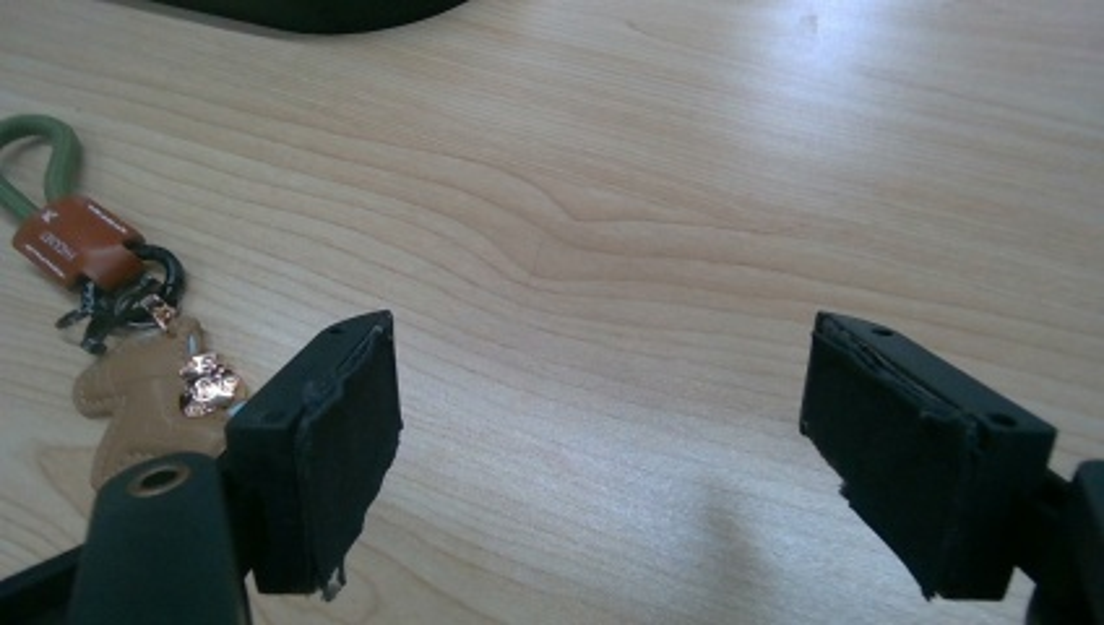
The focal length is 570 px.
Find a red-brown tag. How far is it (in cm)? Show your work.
Position in the image: (74, 238)
Edges: (57, 281), (109, 212)
Size in the image = √((109 − 57)² + (281 − 212)²) = 86 px
Real size ≈ 2.6 cm
Distance = focal length × real size ÷ size in the image = 570 × 2.6 ÷ 86 = 17.2 cm
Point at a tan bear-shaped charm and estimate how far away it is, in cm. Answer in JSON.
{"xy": [131, 389], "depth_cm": 14.9}
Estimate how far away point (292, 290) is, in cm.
17.0
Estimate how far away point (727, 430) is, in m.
0.140
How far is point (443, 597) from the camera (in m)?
0.123
